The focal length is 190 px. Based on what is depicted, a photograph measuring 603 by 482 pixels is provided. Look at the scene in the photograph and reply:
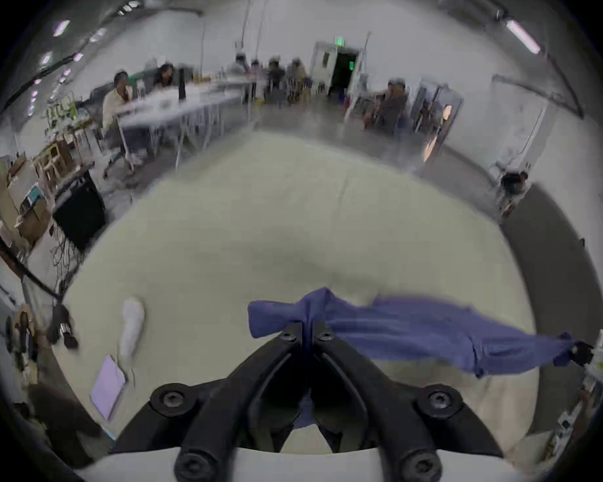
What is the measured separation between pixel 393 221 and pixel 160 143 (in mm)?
2744

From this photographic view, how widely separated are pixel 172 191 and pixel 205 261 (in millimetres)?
349

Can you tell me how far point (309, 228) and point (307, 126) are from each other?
2.886 m

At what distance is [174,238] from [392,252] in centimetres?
62.5

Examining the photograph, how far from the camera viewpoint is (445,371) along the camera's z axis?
0.976ft

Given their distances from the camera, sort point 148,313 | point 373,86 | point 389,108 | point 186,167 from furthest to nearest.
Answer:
point 373,86 > point 389,108 > point 186,167 > point 148,313

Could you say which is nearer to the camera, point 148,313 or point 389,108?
point 148,313

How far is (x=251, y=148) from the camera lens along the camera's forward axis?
818 millimetres

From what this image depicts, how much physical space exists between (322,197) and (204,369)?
0.596 metres

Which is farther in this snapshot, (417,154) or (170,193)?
(417,154)

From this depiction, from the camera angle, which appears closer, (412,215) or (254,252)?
(254,252)

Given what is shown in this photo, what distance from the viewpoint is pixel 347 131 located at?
300.0 centimetres

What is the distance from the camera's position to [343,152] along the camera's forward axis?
94.9cm

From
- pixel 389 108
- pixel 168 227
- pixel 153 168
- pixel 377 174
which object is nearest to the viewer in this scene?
pixel 168 227

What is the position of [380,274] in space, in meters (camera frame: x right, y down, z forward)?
(0.209, 0.090, 0.462)

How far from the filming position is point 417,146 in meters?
3.637

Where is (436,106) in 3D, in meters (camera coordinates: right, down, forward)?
(4.540, -4.543, 4.089)

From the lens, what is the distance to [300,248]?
48.0 centimetres

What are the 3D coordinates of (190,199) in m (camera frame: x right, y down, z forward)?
(-0.367, -0.136, 0.536)

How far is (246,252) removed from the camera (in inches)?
17.56

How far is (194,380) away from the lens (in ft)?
0.808

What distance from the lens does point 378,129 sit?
11.774ft

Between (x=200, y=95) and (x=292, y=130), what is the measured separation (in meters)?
2.005
